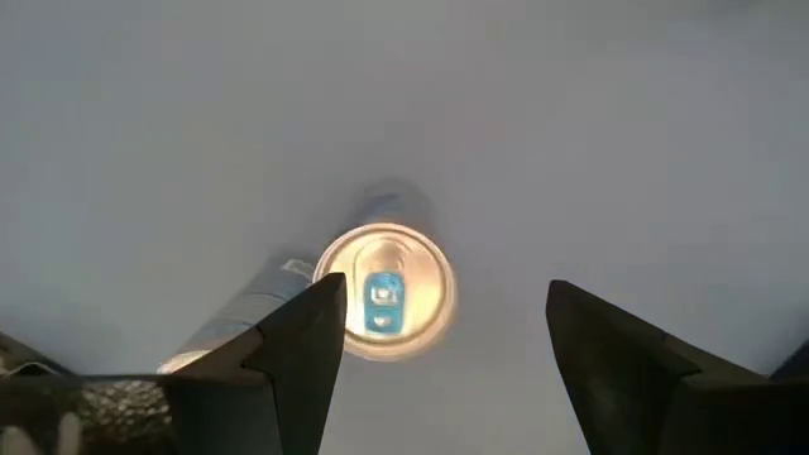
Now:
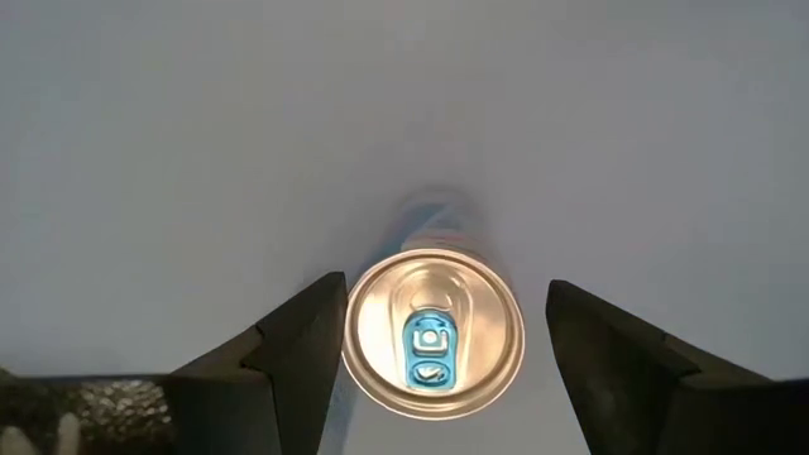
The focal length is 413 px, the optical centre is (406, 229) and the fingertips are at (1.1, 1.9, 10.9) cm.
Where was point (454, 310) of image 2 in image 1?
[402, 272]
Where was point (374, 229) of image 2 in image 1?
[333, 209]
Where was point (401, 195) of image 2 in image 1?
[360, 184]
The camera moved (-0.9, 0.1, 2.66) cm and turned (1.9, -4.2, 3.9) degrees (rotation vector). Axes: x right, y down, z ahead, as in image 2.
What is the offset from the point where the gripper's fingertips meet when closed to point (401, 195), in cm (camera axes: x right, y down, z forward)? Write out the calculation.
Same point in image 1: (360, 184)
Lens distortion: small
Without the rotation = (360, 184) rotated by (-1.9, 4.2, -3.9) degrees = (388, 200)
Parallax in x = 388 − 401 = -13 px
Pixels from centre = 388 − 406 = -18 px
Depth = (focal length × move right − pixels from centre × move ahead) ÷ parallax = (413 × (-0.9) − (-18) × 2.66) ÷ (-13) = (-371.7 − (-47.88)) ÷ (-13) = -323.82 ÷ (-13) = 24.9 cm
Right of the camera = (x − centre x) × depth ÷ focal length = (401 − 406) × 24.9 ÷ 413 = -0.3 cm
Down from the camera = (y − centre y) × depth ÷ focal length = (195 − 229) × 24.9 ÷ 413 = -2.0 cm
Offset = (right, down, depth) − fingertips = (-0.3, -2.0, 24.9) − (1.1, 1.9, 10.9) = (-1.4, -3.9, 14.0) cm
Would the fingertips close on that exact spot? no
